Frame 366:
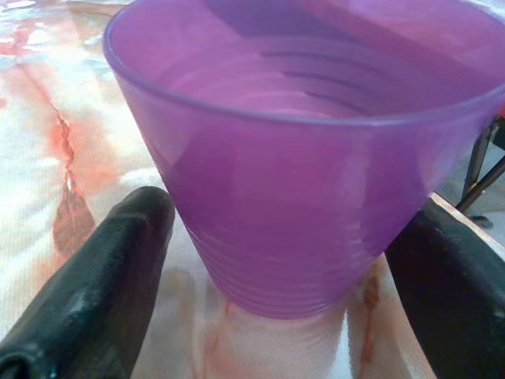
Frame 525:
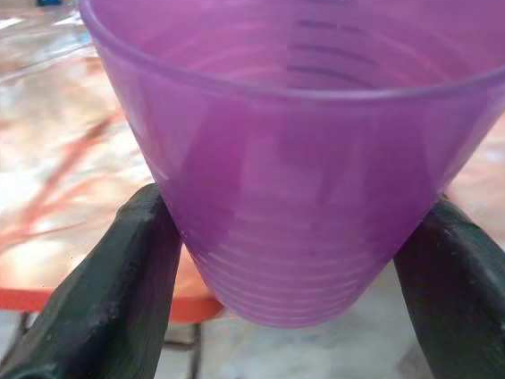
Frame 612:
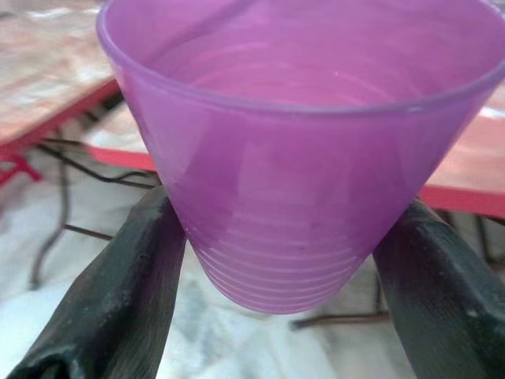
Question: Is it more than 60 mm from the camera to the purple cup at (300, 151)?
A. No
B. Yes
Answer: A.

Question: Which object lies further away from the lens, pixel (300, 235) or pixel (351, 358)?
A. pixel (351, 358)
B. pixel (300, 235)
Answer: A.

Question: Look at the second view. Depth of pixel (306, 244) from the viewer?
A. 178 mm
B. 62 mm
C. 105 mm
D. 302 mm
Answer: B.

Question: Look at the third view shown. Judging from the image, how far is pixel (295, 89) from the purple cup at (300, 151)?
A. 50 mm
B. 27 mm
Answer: A.

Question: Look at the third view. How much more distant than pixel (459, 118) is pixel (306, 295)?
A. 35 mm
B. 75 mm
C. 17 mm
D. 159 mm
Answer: A.

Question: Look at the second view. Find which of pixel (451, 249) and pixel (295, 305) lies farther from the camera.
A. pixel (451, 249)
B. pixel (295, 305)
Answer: B.

